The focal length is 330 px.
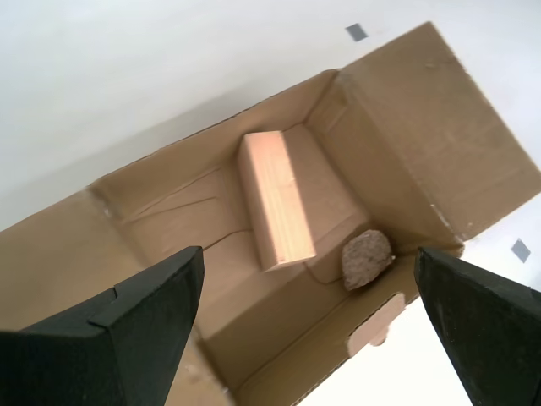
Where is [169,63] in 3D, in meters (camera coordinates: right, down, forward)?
(-0.118, -0.164, 0.379)

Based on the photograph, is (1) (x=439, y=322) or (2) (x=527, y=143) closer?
(1) (x=439, y=322)

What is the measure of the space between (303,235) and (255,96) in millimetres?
194

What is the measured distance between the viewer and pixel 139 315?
0.221 ft

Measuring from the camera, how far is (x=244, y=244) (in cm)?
33.8

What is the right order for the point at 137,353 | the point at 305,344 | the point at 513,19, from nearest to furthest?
the point at 137,353
the point at 305,344
the point at 513,19

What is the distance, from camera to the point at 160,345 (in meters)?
0.08

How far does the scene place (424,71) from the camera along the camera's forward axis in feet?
0.85

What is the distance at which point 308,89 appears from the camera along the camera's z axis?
0.998 feet

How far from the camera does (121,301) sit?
2.69 inches

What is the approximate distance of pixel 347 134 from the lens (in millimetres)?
336

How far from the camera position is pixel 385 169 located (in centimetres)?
31.9

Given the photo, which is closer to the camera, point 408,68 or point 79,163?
point 408,68

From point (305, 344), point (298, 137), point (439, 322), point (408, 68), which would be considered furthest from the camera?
point (298, 137)

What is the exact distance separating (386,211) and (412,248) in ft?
0.15

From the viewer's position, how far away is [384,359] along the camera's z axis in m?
0.35

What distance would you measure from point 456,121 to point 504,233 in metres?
0.27

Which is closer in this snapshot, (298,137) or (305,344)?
(305,344)

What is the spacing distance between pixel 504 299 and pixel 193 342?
0.19 metres

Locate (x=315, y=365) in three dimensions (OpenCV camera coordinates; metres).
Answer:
(0.031, 0.118, 0.248)

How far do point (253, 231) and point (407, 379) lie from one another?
0.23 metres

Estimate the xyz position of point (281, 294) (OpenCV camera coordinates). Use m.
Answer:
(0.007, 0.088, 0.336)

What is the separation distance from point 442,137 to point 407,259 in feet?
0.46
